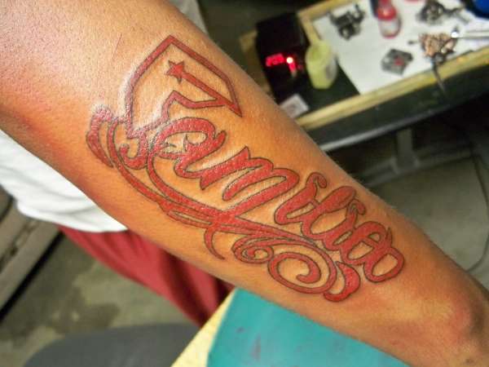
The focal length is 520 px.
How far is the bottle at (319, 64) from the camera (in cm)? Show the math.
Opposite edges: (314, 40), (329, 87)
True span parallel to the image plane ≈ 8.9 cm
Span in pixels = √((329 - 314)² + (87 - 40)²) = 49 px
Distance = focal length · true span / span in pixels = 520 · 8.9 / 49 = 94.4 cm
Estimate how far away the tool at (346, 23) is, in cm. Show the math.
Opposite edges: (335, 27), (363, 10)
True span parallel to the image plane ≈ 6.7 cm
Span in pixels = √((363 - 335)² + (27 - 10)²) = 33 px
Distance = focal length · true span / span in pixels = 520 · 6.7 / 33 = 105.6 cm
